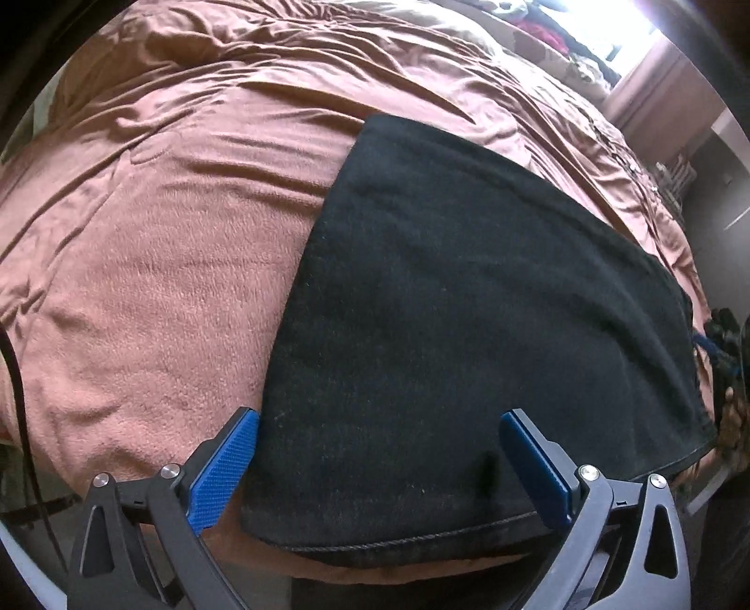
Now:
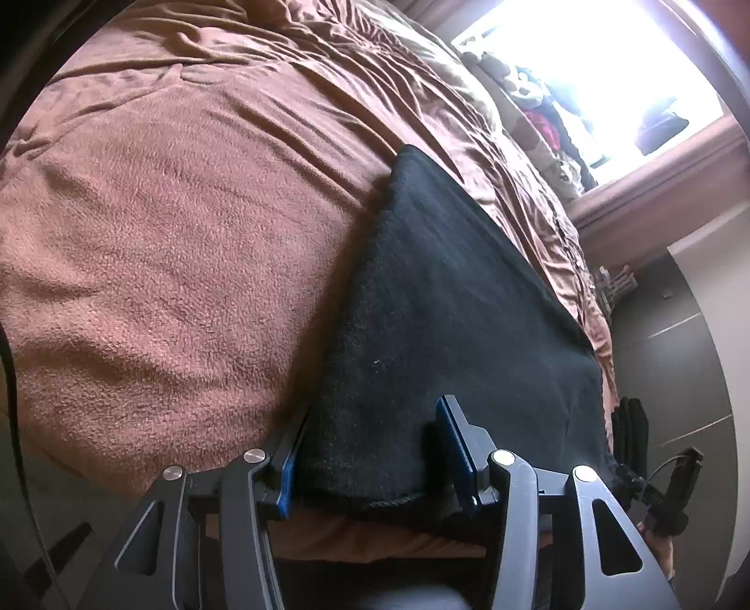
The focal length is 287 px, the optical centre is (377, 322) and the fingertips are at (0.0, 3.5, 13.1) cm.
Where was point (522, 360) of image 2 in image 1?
[571, 320]
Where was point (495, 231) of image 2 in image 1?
[506, 168]
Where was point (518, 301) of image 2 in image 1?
[556, 243]
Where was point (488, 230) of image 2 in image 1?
[494, 171]
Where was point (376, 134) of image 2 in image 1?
[347, 117]
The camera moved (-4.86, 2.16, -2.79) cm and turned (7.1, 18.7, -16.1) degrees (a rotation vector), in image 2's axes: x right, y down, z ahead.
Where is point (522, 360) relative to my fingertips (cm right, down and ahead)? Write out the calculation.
In image 1: (571, 320)
Lens distortion: too large to triangulate
Depth ≈ 22.1 cm
Right of the camera ≈ 12.4 cm
Down from the camera ≈ 3.2 cm
Offset = (right, down, depth) − fingertips = (12.4, 3.2, 22.1) − (0.0, 3.5, 13.1) = (12.4, -0.3, 9.0) cm
Between the fingers? no
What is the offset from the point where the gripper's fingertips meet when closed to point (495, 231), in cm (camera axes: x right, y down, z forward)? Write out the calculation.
In image 1: (506, 168)
Lens distortion: too large to triangulate
Depth ≈ 27.5 cm
Right of the camera ≈ 12.6 cm
Down from the camera ≈ -9.7 cm
Offset = (right, down, depth) − fingertips = (12.6, -9.7, 27.5) − (0.0, 3.5, 13.1) = (12.6, -13.2, 14.4) cm
Between the fingers? no
